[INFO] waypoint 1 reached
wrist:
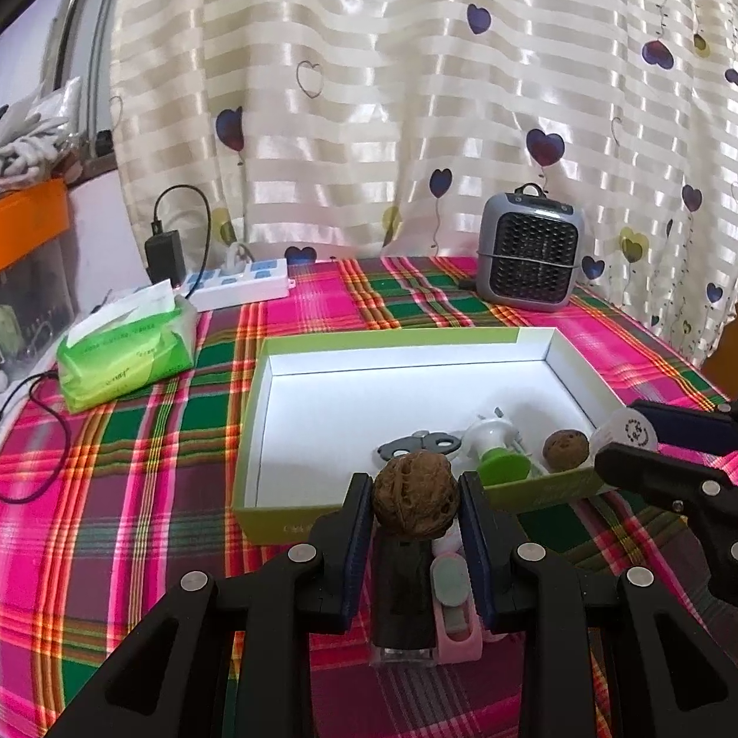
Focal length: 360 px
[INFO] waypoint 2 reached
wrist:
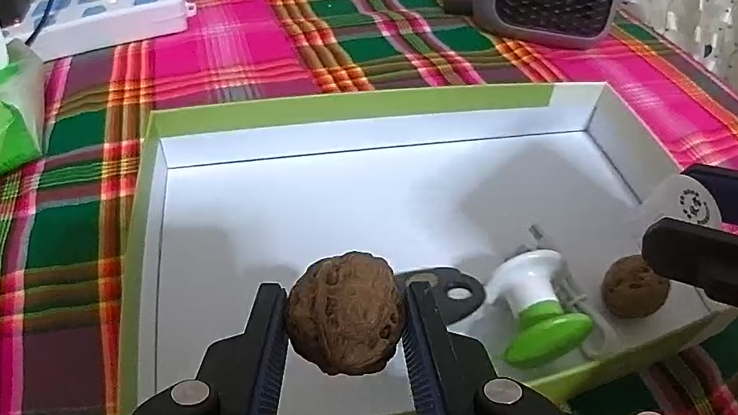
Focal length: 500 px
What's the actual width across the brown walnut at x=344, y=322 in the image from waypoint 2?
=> approximately 27 millimetres
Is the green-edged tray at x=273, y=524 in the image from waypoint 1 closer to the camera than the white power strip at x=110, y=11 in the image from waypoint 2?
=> yep
